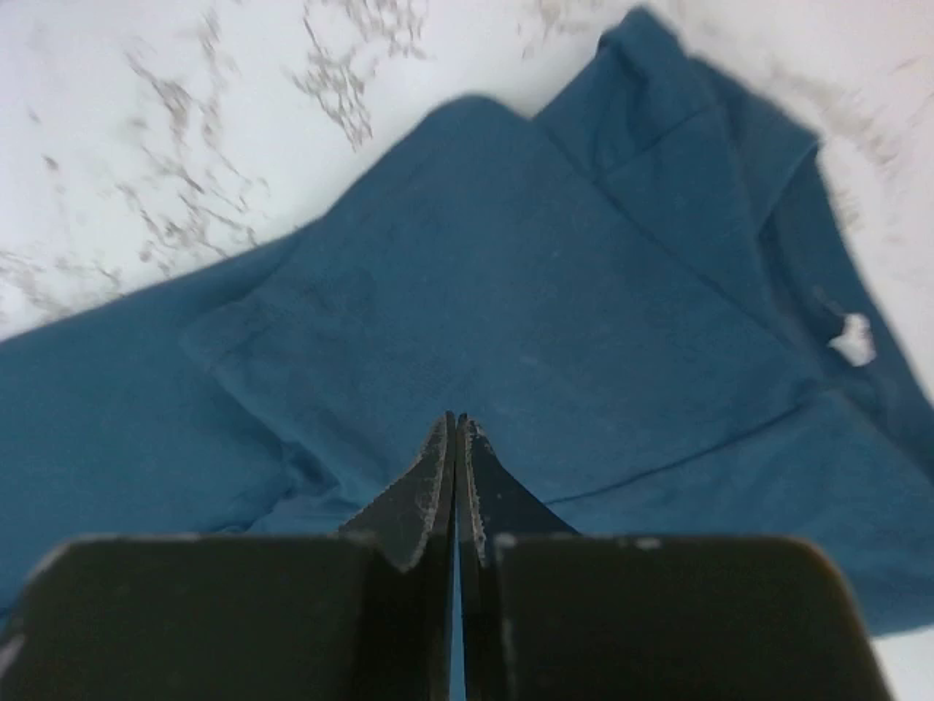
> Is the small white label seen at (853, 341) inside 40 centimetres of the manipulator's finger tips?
yes
